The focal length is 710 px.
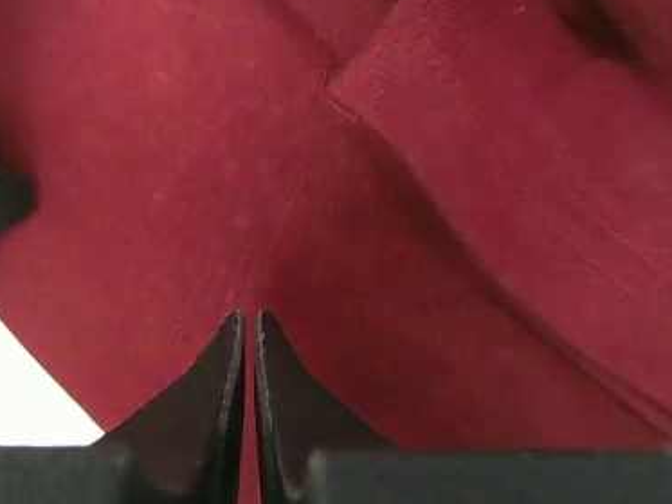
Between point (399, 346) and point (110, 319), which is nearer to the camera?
point (399, 346)

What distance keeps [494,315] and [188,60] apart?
0.301 feet

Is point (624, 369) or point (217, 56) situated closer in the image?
point (624, 369)

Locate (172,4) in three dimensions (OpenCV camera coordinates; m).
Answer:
(-0.039, -0.059, 0.164)

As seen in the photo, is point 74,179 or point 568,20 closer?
point 568,20

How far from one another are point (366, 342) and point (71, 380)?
92 millimetres

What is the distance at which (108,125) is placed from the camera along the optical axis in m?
0.177

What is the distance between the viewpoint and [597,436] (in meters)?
0.157

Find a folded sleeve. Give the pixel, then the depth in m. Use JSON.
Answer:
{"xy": [579, 231], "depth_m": 0.134}

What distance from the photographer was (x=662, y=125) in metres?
0.133

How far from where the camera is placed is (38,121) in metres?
0.185

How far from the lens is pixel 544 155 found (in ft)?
0.434

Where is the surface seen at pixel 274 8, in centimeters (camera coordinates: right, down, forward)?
(-1.4, -5.4, 15.6)

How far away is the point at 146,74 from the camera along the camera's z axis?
170 mm

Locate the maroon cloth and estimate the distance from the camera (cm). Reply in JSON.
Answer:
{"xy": [182, 105], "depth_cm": 16.9}

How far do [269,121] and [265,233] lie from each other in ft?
0.086

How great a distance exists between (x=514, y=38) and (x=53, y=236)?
0.132 metres

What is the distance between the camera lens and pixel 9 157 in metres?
0.192

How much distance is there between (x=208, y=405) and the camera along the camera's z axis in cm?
9.3
